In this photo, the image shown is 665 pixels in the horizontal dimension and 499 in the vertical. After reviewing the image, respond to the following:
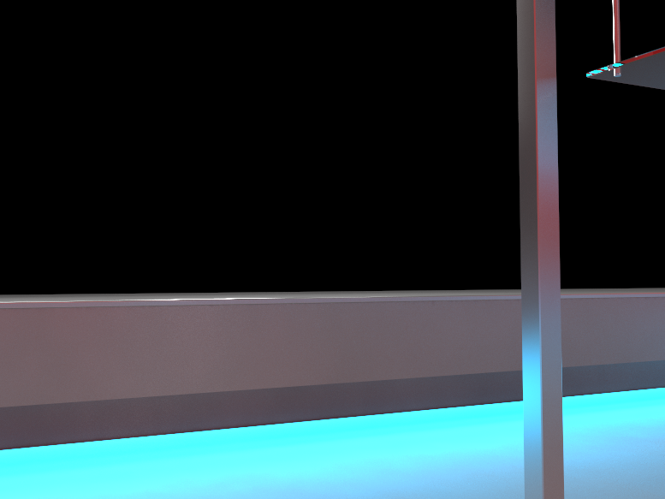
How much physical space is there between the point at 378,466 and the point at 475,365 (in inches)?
15.7

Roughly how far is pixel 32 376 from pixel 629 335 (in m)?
1.23

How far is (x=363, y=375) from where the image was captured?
1376 millimetres

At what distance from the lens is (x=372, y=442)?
52.5 inches

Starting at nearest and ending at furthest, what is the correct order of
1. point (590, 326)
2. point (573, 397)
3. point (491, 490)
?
1. point (491, 490)
2. point (590, 326)
3. point (573, 397)

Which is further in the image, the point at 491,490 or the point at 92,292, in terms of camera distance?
the point at 92,292

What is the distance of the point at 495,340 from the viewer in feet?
4.95

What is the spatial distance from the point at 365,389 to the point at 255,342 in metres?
0.40

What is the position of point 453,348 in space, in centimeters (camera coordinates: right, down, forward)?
(23, 19, 146)

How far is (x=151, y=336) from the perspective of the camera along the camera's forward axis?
3.97ft

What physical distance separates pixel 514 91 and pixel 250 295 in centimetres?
138

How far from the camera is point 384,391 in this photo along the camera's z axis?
1623 mm

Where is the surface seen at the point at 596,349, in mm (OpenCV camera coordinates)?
(568, 215, 1628)

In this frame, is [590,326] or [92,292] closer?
[590,326]

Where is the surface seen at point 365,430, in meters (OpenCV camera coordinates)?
(0.06, 0.34, 1.43)

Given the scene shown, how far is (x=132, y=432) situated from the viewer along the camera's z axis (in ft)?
4.55

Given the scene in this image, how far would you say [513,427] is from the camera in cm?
146

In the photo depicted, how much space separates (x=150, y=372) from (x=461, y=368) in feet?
1.97

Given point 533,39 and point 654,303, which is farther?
point 654,303

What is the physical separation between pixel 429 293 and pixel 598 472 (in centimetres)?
84

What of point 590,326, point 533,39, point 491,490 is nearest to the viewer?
point 533,39

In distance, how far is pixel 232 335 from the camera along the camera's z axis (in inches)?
50.0

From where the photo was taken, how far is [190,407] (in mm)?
1436
